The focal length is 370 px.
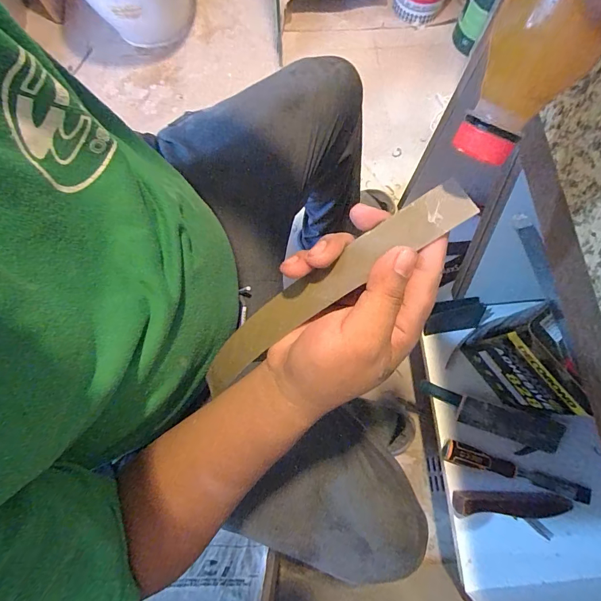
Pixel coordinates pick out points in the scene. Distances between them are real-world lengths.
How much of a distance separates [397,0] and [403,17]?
54mm

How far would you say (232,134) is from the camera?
49.1 centimetres

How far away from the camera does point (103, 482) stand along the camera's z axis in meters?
0.288

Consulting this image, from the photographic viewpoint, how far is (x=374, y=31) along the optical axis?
1222 mm

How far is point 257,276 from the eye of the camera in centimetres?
45.5

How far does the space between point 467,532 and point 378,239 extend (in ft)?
2.300

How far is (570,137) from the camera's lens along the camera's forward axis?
29.8cm

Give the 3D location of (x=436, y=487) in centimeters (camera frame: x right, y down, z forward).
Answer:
(31.4, 43.0, 84.6)

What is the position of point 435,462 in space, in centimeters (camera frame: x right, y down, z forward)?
(31.2, 37.6, 85.3)

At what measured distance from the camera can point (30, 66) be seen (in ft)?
0.669

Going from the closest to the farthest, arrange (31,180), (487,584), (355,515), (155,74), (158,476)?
1. (31,180)
2. (158,476)
3. (355,515)
4. (487,584)
5. (155,74)

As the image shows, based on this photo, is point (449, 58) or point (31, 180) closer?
point (31, 180)

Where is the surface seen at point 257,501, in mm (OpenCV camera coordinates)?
(-45, 212, 389)

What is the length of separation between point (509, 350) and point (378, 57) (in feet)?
3.516

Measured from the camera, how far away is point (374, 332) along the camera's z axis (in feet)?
0.673

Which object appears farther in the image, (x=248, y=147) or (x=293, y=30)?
(x=293, y=30)

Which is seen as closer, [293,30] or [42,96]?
[42,96]

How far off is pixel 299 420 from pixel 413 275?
0.387 ft

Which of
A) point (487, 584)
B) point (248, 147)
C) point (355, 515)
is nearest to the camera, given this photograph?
point (355, 515)

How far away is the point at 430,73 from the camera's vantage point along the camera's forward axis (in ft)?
3.886

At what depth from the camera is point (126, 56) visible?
3.779 feet

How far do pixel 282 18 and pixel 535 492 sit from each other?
1.446 metres

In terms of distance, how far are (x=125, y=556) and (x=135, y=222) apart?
0.813 ft
